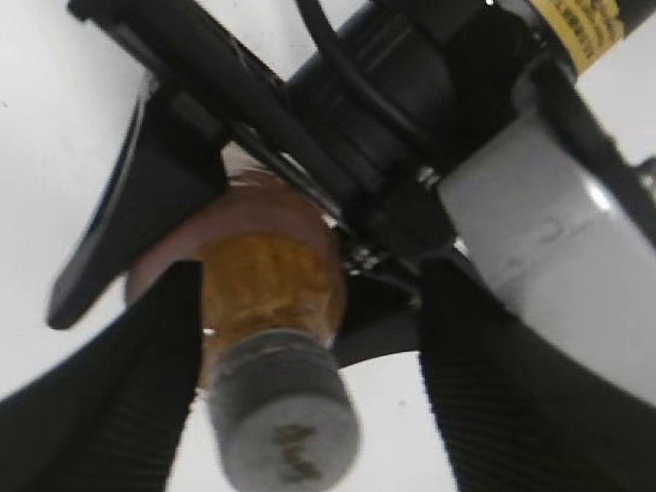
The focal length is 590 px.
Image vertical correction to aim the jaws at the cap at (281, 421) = down
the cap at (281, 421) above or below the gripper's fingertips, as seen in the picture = below
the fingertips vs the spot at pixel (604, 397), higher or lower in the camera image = higher
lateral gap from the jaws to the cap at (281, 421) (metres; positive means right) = -0.007
